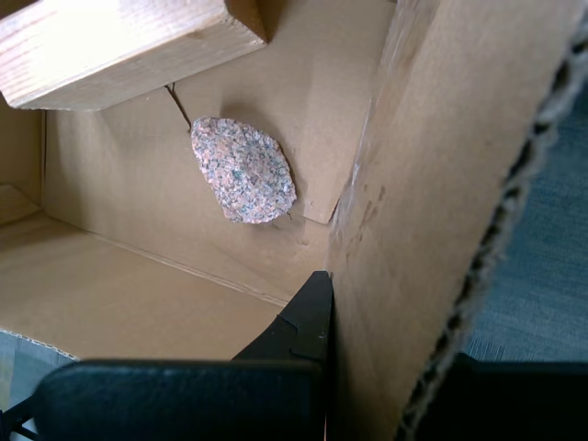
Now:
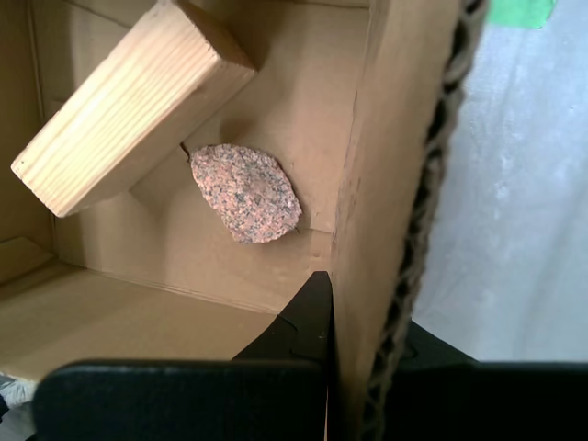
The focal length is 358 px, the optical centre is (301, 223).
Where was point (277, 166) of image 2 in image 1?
[279, 149]
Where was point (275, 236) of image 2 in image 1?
[266, 219]
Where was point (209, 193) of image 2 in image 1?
[206, 166]
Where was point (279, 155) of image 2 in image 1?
[281, 138]
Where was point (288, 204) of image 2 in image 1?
[284, 188]
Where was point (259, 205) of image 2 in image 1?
[255, 185]
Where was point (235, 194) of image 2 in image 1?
[232, 171]
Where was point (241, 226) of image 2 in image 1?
[233, 204]
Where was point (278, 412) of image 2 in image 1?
on the gripper
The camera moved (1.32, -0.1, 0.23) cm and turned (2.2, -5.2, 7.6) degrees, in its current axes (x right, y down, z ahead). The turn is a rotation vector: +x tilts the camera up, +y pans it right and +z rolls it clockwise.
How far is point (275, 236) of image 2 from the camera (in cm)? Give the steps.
Same point in image 1: (266, 219)
Lens distortion: small
Corrected for the turn = (266, 219) rotated by (-2.2, 5.2, -7.6) degrees = (299, 235)
Disparity in x = 299 - 275 = 24 px
Pixels from centre = 299 - 301 = -2 px
Depth = (focal length * move right - pixels from centre * move ahead) / disparity = (358 * 1.32 - (-2) * 0.23) / 24 = (472.56 - (-0.46)) / 24 = 473.02 / 24 = 19.7 cm
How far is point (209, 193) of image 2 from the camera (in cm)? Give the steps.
Same point in image 1: (206, 166)
Lens distortion: small
Corrected for the turn = (206, 166) rotated by (-2.2, 5.2, -7.6) degrees = (235, 192)
Disparity in x = 235 - 209 = 26 px
Pixels from centre = 235 - 301 = -66 px
Depth = (focal length * move right - pixels from centre * move ahead) / disparity = (358 * 1.32 - (-66) * 0.23) / 26 = (472.56 - (-15.18)) / 26 = 487.74 / 26 = 18.8 cm
